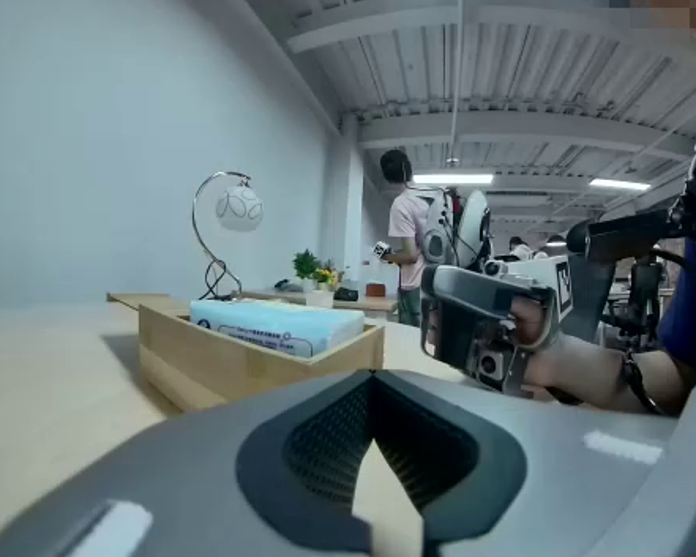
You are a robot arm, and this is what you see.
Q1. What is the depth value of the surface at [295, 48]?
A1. Approx. 5.1 ft

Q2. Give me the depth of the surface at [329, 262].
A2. Approx. 7.7 ft

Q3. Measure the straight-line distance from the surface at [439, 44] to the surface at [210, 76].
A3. Approx. 7.5 ft

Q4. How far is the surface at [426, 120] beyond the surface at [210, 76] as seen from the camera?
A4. Approx. 6.0 ft

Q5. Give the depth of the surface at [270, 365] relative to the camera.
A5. Approx. 0.4 ft

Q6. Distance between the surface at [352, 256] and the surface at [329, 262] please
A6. Approx. 2.4 ft

